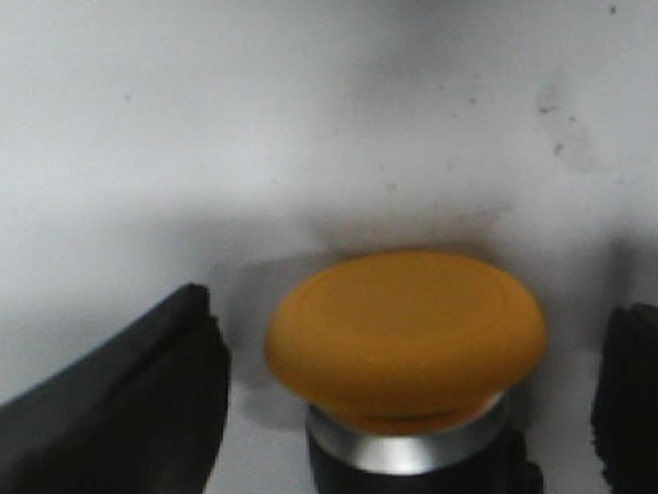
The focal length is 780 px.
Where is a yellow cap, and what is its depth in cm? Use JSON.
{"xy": [397, 340], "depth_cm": 10.0}
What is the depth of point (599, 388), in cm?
12.2
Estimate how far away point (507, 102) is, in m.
0.122
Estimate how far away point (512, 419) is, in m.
0.134
